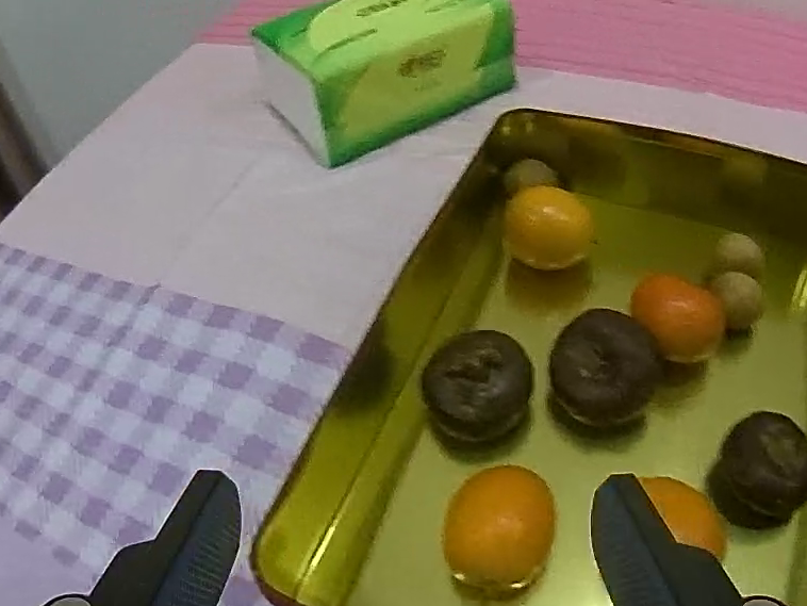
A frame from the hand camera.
Input: In the real world, how wide is the orange located at (501, 519) in mm? Format: JSON
Output: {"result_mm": 34}
Input: Give an estimate of the distance between the tray located at (347, 547) and the green tissue pack located at (365, 67). Answer in mm. Format: JSON
Output: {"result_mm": 238}
Input: What's the range from the camera to the orange located at (501, 519) in mm? Format: JSON
Output: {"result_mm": 186}
Input: distance camera the tray located at (347, 547)
Answer in mm. Format: JSON
Output: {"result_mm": 217}
